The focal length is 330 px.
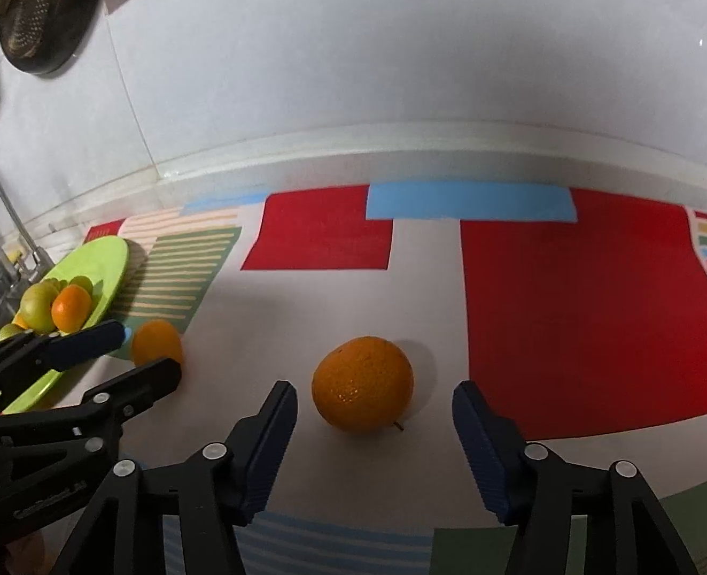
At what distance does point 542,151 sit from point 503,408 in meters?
0.196

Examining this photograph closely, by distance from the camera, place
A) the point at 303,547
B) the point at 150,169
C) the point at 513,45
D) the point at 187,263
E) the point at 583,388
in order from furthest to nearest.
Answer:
the point at 150,169 > the point at 187,263 > the point at 513,45 > the point at 583,388 > the point at 303,547

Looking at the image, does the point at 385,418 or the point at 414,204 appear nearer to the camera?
the point at 385,418

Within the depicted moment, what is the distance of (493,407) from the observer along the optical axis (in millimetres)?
130

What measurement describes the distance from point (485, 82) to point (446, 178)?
0.275ft

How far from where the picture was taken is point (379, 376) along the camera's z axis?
11.5 cm

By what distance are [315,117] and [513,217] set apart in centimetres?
17.2

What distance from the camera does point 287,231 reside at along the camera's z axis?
24.3 cm

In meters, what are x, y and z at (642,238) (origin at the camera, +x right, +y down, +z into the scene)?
(0.211, -0.039, 0.171)

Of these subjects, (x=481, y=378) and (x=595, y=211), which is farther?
(x=595, y=211)

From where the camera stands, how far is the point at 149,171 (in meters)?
0.299

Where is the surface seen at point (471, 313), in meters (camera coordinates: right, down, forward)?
(0.063, 0.014, 0.168)

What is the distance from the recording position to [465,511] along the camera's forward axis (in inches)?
3.98

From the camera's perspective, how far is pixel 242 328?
0.189m

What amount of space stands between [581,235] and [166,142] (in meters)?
0.374

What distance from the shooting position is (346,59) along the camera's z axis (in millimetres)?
202

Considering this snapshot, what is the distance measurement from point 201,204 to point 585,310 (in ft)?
1.074

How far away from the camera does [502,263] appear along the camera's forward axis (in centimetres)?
18.7

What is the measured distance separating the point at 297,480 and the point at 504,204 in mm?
217

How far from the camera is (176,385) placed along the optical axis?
14.4 cm

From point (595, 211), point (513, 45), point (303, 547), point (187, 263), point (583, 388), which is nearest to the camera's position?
point (303, 547)

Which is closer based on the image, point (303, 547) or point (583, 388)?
point (303, 547)

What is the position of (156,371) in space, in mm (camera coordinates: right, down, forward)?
(-94, 38, 132)
